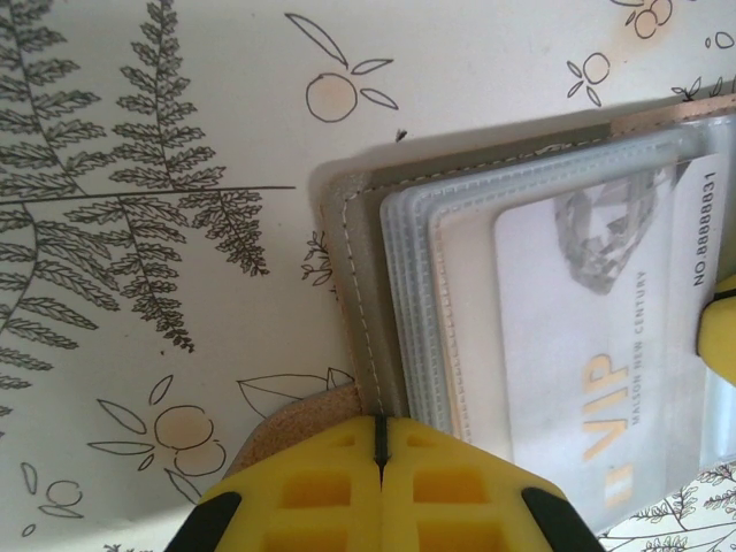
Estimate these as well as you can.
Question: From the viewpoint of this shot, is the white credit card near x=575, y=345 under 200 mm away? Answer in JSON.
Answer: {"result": true}

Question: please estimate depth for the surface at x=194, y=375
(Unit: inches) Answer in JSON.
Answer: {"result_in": 3}

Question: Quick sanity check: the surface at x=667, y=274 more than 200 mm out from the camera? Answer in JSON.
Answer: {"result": false}

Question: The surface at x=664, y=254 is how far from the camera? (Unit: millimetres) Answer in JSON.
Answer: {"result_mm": 90}

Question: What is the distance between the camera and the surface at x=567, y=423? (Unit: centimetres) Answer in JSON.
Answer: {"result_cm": 10}

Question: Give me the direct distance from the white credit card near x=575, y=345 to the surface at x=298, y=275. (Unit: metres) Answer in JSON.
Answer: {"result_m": 0.06}

